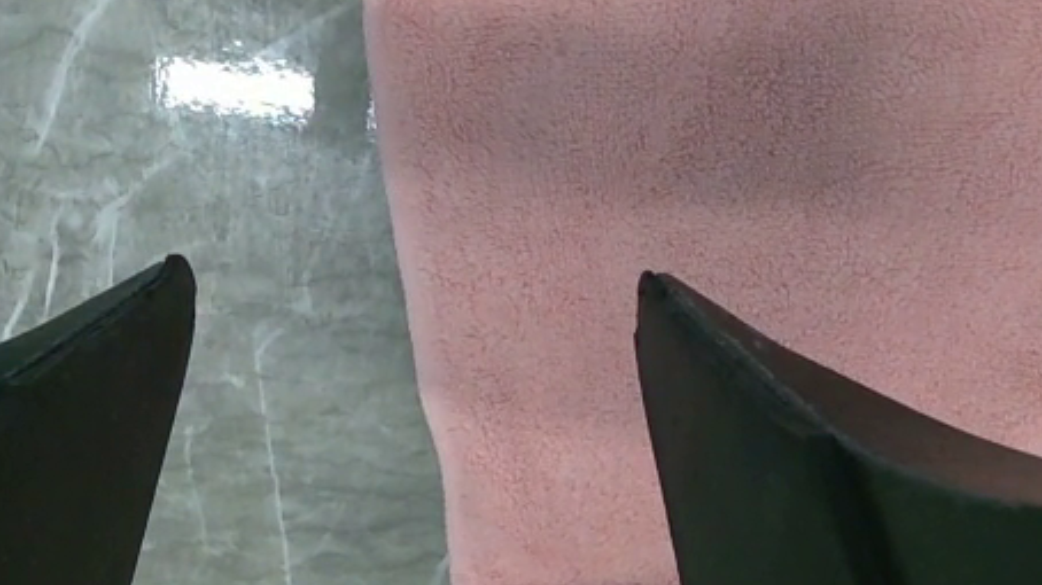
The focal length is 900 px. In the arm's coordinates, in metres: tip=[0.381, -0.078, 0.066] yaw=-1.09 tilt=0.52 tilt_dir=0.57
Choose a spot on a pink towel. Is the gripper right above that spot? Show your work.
Pink towel: pixel (850, 74)
Spot straight below the gripper: (435, 175)
Gap right in the image ≈ 0.085 m
Gap up in the image ≈ 0.026 m
Image right, in the arm's axes = (cos(yaw), sin(yaw)) = (cos(-1.09), sin(-1.09)) = (0.462, -0.887)
Image up, in the arm's axes = (-sin(yaw), cos(yaw)) = (0.887, 0.462)
Move = gap right × image right + gap up × image up = 0.085 × (0.462, -0.887) + 0.026 × (0.887, 0.462) = (0.062, -0.063) m
New position = tip + move = (0.381, -0.078) + (0.062, -0.063) = (0.443, -0.141) m
Length of the move = √(0.062² + (-0.063)²) = 0.088 m
Lined up (within 0.02 m)? 0.088 ≥ 0.02, so no
